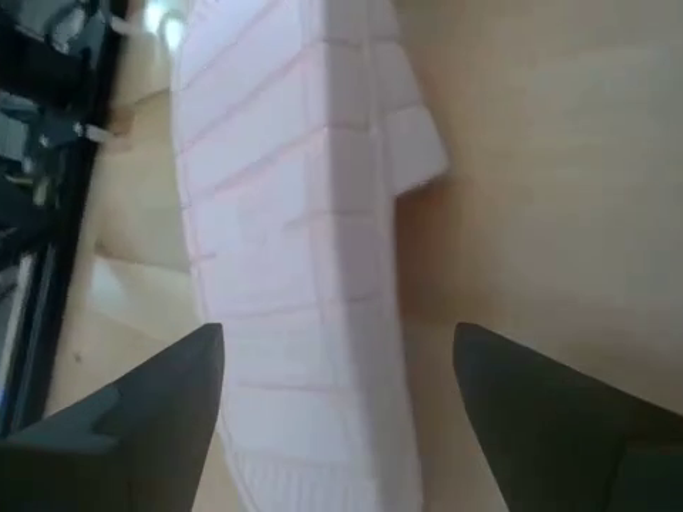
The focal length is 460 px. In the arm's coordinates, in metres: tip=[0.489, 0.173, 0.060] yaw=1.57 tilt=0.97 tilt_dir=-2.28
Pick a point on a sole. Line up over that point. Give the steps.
Sole: pixel (306, 286)
Spot straight below the gripper: (488, 343)
Error right in the image: about -0.030 m
Error up in the image: about 0.016 m
Image right, in the arm's axes = (cos(yaw), sin(yaw)) = (cos(1.57), sin(1.57)) = (0.001, 1.000)
Image up, in the arm's axes = (-sin(yaw), cos(yaw)) = (-1.000, 0.001)
Move = error right * image right + error up * image up = -0.030 * (0.001, 1.000) + 0.016 * (-1.000, 0.001) = (-0.016, -0.030) m
Target = tip + move = (0.489, 0.173) + (-0.016, -0.030) = (0.473, 0.143) m
Length of the move = sqrt((-0.016)^2 + (-0.030)^2) = 0.034 m
Lined up before the move (within 0.02 m)? 0.034 >= 0.02, so no
